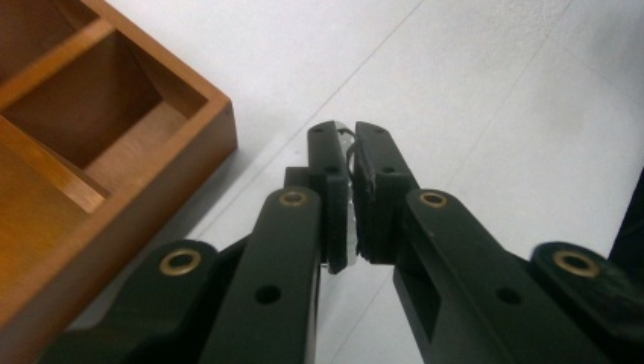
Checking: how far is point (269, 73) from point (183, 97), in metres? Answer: 0.064 m
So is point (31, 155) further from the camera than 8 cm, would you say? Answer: Yes
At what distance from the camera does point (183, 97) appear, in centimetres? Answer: 16.0 cm
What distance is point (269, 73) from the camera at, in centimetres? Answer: 20.6 cm
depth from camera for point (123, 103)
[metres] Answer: 0.171 m
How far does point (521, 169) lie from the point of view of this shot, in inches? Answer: 8.6 in
